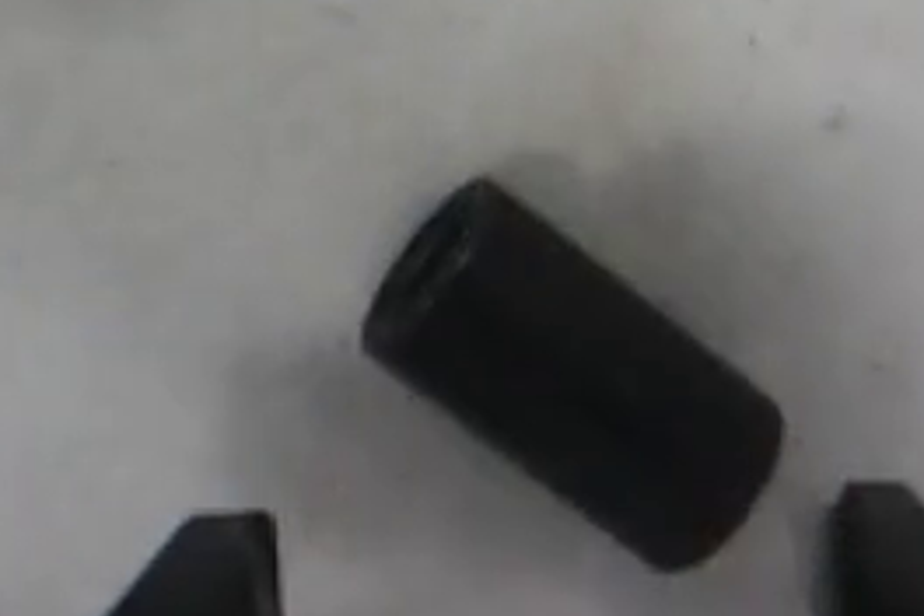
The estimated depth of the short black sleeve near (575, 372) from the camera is 15.1cm.
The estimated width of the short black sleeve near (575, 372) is 1.9cm.
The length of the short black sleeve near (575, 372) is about 4.0cm.
